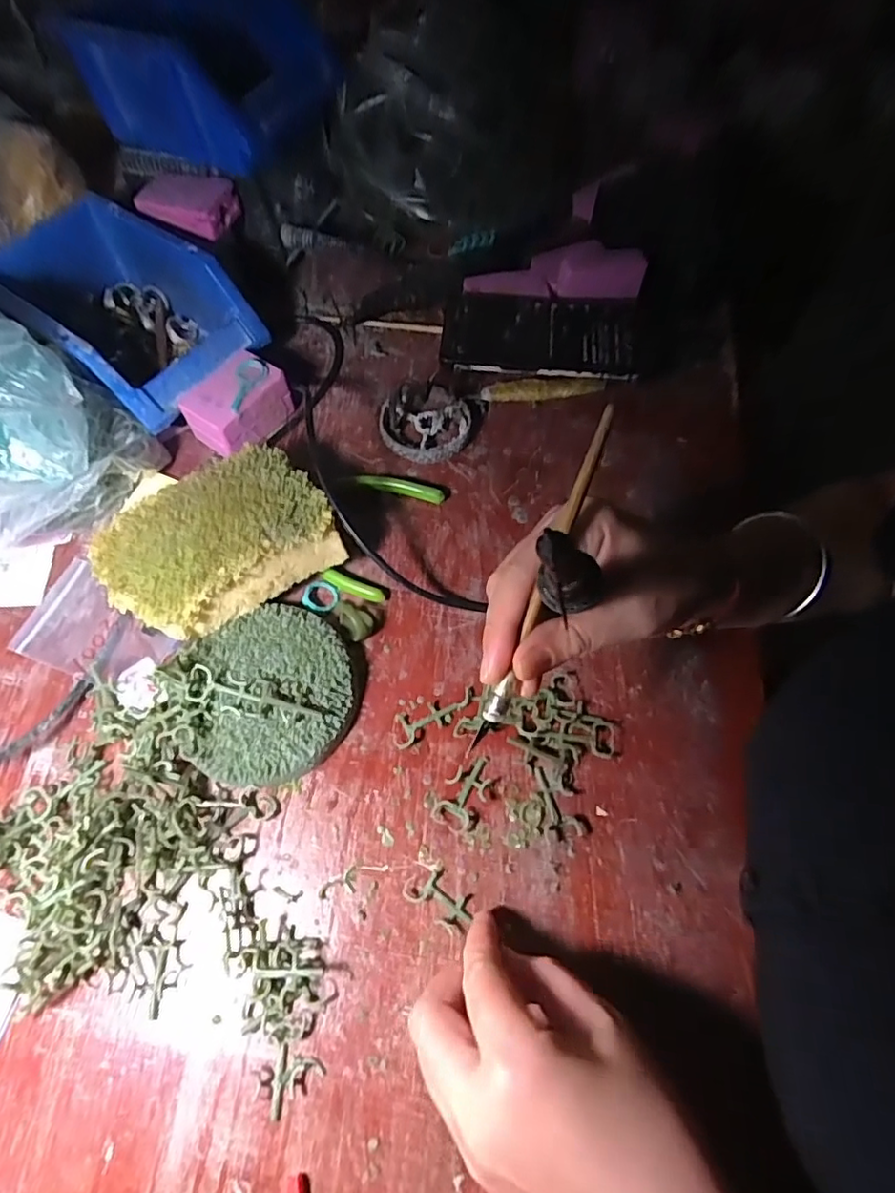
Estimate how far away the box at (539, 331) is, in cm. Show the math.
Edges: (442, 333), (639, 341)
Actual span ≈ 16.1 cm
Span in the image = √((639 − 442)² + (341 − 333)²) = 197 px
Focal length ≈ 580 px
Distance from the camera = focal length × actual span / span in the image = 580 × 16.1 / 197 = 47.4 cm
